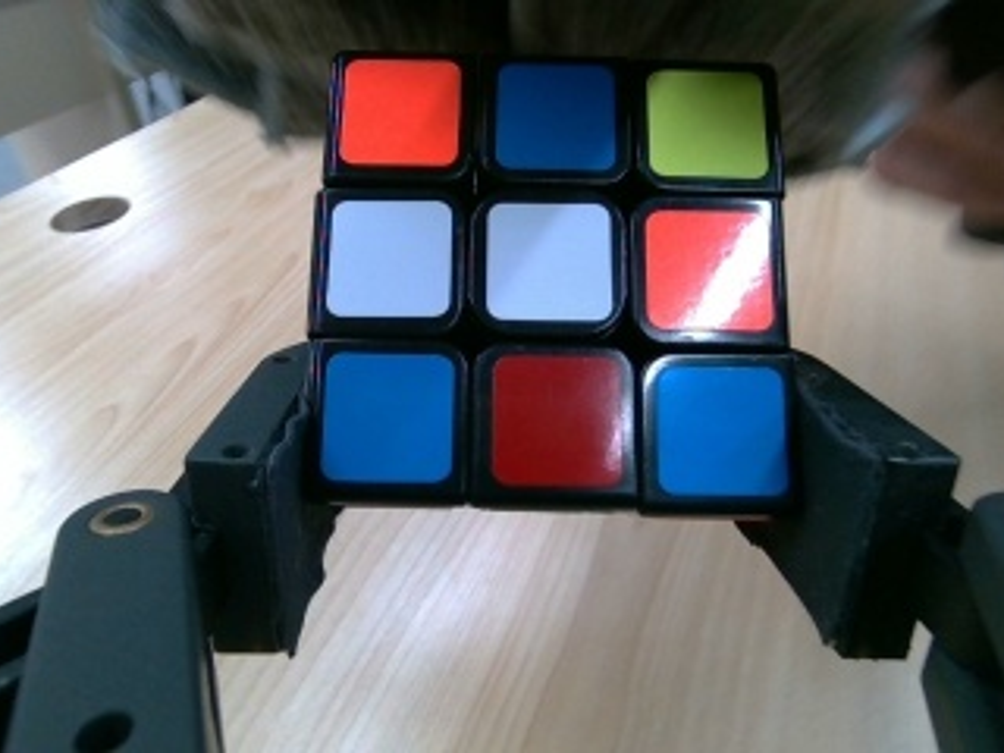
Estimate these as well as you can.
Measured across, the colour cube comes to 6.1 centimeters.
